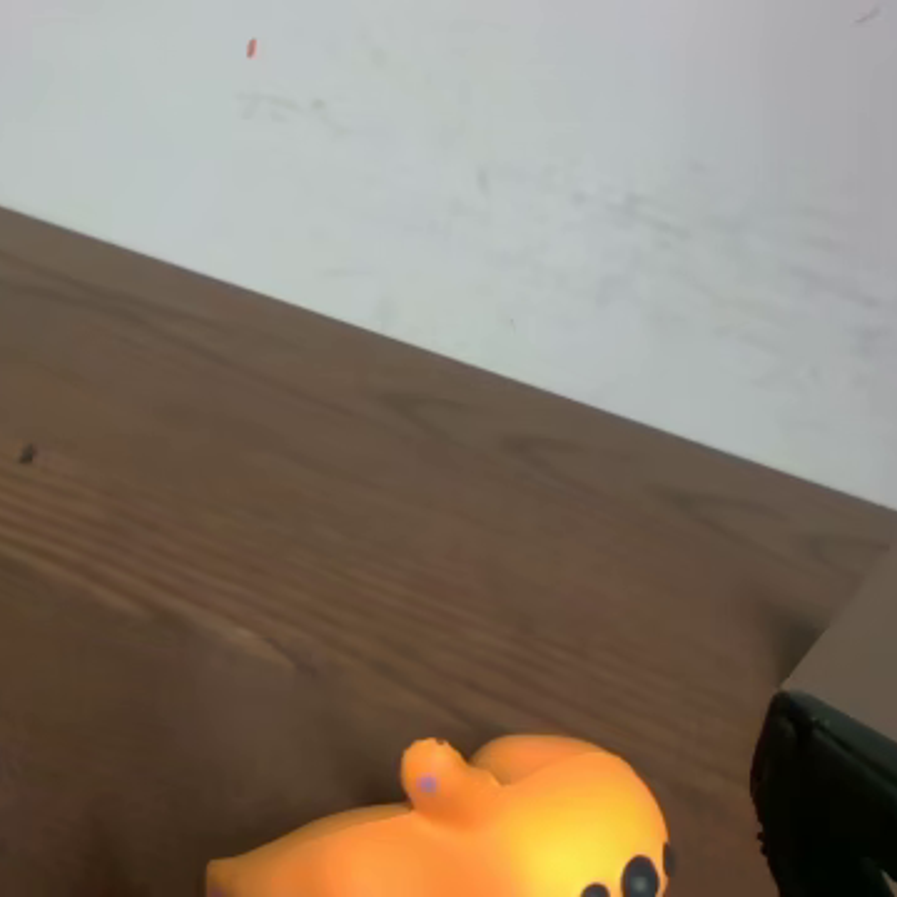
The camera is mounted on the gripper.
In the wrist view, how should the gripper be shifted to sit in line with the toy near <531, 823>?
Shift it 4.6 centimeters to the right and 10.8 centimeters down.

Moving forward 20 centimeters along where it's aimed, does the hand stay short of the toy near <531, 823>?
No

